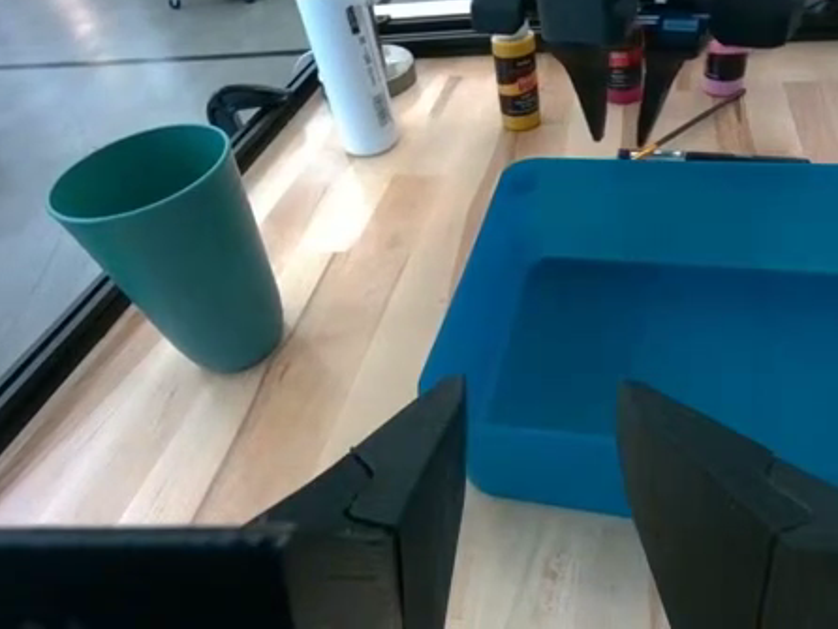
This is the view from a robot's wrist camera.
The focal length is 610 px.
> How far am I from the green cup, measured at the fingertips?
243 millimeters in a straight line.
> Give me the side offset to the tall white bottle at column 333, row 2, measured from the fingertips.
My estimate is 120 millimeters left.
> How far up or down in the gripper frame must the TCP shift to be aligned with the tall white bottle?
Looks like 105 millimeters up.
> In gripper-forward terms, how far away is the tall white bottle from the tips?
Approx. 379 millimeters.
